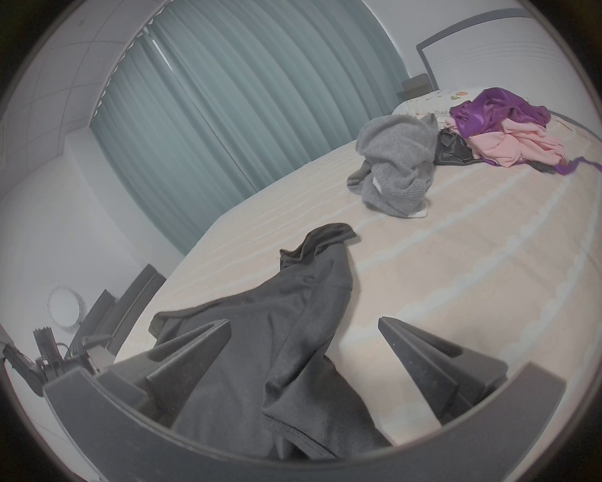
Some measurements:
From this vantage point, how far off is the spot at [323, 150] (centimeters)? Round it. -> Around 125 cm.
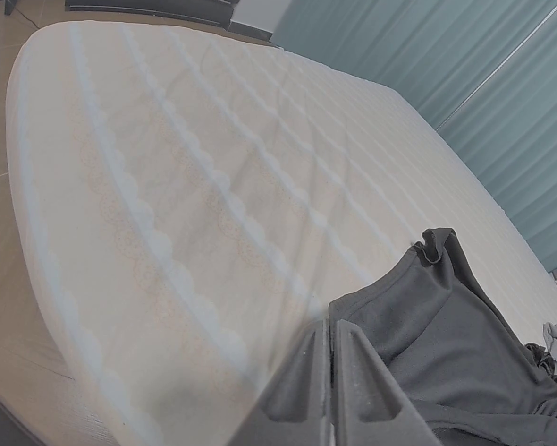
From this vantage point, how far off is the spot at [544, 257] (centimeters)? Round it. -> Around 102 cm.
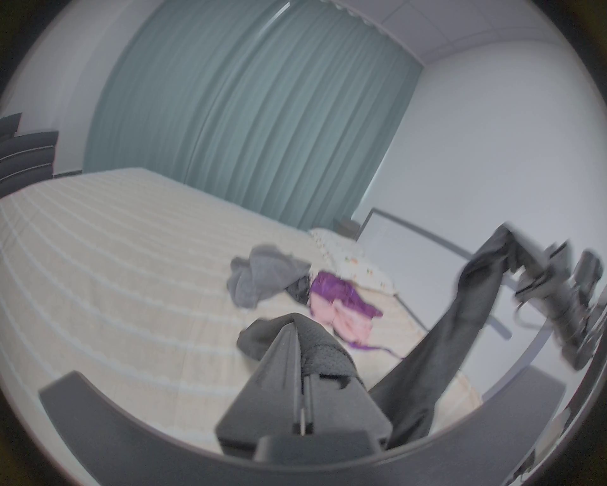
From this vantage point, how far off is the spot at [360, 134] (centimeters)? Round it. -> Around 140 cm.
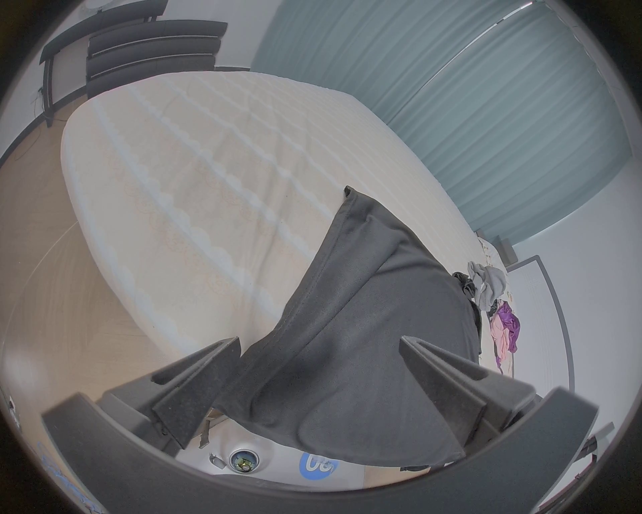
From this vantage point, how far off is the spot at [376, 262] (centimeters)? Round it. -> Around 24 cm.
